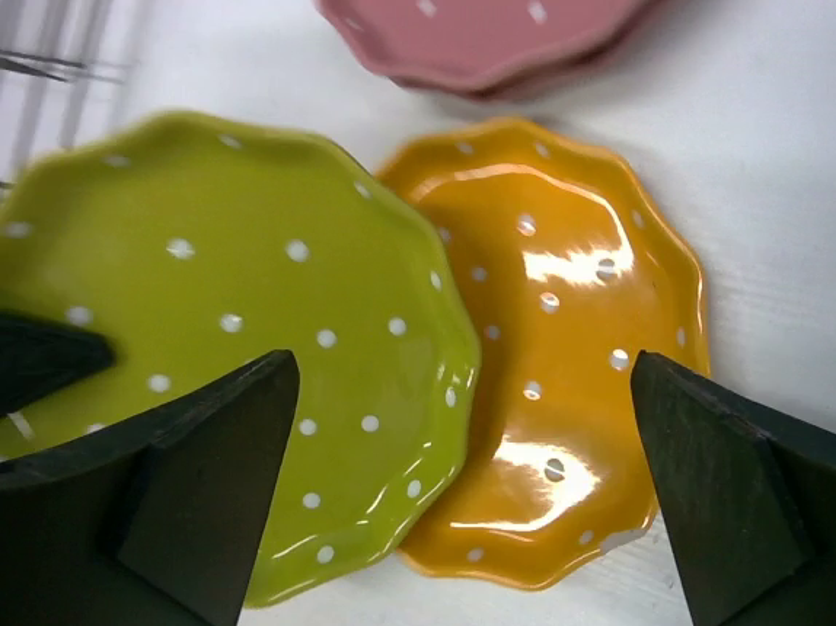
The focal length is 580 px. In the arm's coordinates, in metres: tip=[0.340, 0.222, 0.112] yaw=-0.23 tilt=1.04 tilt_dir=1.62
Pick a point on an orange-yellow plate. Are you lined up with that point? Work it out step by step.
Orange-yellow plate: pixel (574, 277)
Spot straight below the gripper: (568, 359)
Gap right in the image: about 0.003 m
Gap up in the image: about 0.035 m
Image right, in the arm's axes = (cos(yaw), sin(yaw)) = (cos(-0.23), sin(-0.23)) = (0.974, -0.228)
Image up, in the arm's axes = (-sin(yaw), cos(yaw)) = (0.228, 0.974)
Move = gap right * image right + gap up * image up = 0.003 * (0.974, -0.228) + 0.035 * (0.228, 0.974) = (0.011, 0.033) m
Goal = tip + move = (0.340, 0.222) + (0.011, 0.033) = (0.351, 0.255) m
Length of the move = sqrt(0.011^2 + 0.033^2) = 0.035 m
Lined up (within 0.02 m)? 0.035 >= 0.02, so no
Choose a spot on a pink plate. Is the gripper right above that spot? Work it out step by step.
Pink plate: pixel (460, 15)
Spot straight below the gripper: (568, 359)
Gap right in the image: about -0.038 m
Gap up in the image: about 0.151 m
Image right, in the arm's axes = (cos(yaw), sin(yaw)) = (cos(-0.23), sin(-0.23)) = (0.974, -0.228)
Image up, in the arm's axes = (-sin(yaw), cos(yaw)) = (0.228, 0.974)
Move = gap right * image right + gap up * image up = -0.038 * (0.974, -0.228) + 0.151 * (0.228, 0.974) = (-0.003, 0.156) m
Goal = tip + move = (0.340, 0.222) + (-0.003, 0.156) = (0.337, 0.378) m
Length of the move = sqrt((-0.003)^2 + 0.156^2) = 0.156 m
Lined up (within 0.02 m)? 0.156 >= 0.02, so no
